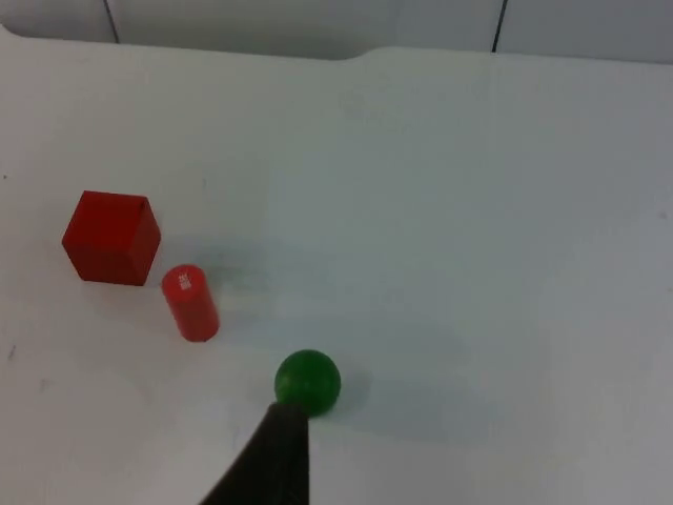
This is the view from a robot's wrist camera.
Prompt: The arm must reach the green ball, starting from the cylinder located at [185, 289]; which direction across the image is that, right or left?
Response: Right.

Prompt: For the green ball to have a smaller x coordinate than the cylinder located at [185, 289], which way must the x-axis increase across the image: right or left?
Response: Left.

